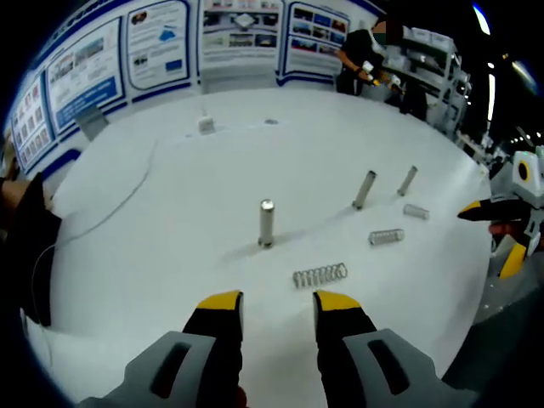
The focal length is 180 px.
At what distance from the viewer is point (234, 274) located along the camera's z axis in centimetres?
16.1

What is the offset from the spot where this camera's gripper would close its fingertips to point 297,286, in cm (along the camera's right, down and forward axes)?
(1.7, 1.4, 4.0)

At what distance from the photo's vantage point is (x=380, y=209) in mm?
235

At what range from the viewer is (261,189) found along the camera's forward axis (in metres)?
0.246

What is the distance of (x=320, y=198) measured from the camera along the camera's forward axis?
24.2 centimetres

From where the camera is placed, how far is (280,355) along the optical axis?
11.1 centimetres

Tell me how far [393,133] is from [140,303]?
0.794 meters

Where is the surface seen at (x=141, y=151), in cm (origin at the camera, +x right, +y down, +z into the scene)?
(-31.2, -13.1, 32.1)

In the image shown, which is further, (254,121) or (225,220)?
(254,121)

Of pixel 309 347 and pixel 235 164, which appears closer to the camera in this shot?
pixel 309 347

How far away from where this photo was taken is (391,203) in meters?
0.247

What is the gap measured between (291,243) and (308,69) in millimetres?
2493

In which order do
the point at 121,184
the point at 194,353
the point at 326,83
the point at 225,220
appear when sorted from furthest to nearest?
the point at 326,83, the point at 121,184, the point at 225,220, the point at 194,353

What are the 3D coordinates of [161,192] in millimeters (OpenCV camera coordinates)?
(-171, -23, 232)

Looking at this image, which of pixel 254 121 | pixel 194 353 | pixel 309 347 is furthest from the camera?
pixel 254 121

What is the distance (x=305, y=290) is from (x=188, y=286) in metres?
0.112

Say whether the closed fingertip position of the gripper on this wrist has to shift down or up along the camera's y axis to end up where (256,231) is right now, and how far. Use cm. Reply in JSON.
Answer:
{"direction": "up", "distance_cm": 3.2}

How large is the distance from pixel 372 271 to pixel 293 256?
9.0 cm

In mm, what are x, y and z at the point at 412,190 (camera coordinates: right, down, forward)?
(271, -34, 279)

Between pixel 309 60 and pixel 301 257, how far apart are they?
2.523 m

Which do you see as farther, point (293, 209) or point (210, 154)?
point (210, 154)

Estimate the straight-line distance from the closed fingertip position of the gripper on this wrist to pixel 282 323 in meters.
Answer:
0.043

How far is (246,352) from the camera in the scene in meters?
0.111

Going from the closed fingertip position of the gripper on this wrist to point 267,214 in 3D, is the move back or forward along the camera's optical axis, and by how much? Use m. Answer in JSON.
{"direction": "forward", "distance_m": 0.030}

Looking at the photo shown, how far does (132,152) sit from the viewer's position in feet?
1.050

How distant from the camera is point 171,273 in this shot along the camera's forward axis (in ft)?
0.502

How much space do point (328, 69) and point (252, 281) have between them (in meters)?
2.749
